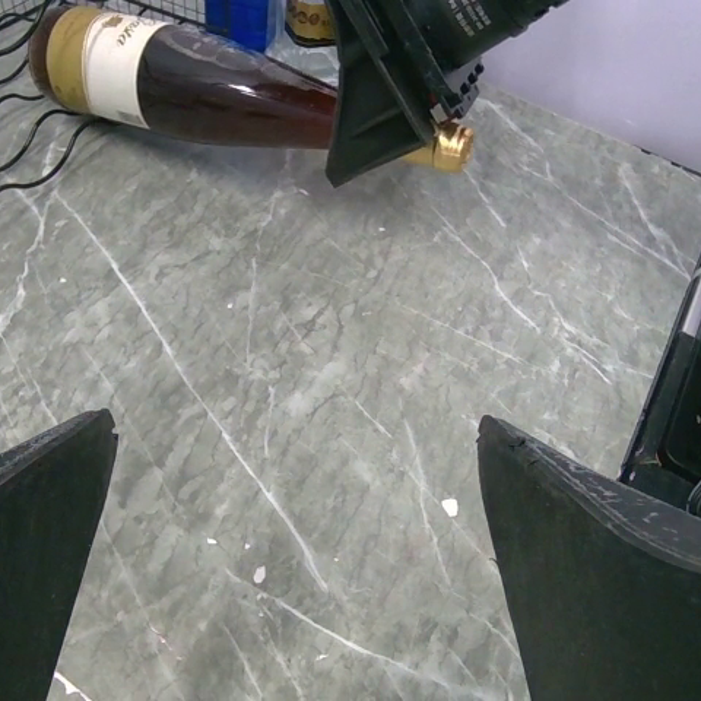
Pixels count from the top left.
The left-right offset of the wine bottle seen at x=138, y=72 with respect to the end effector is 12 cm left.
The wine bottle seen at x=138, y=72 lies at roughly 42 cm from the camera.
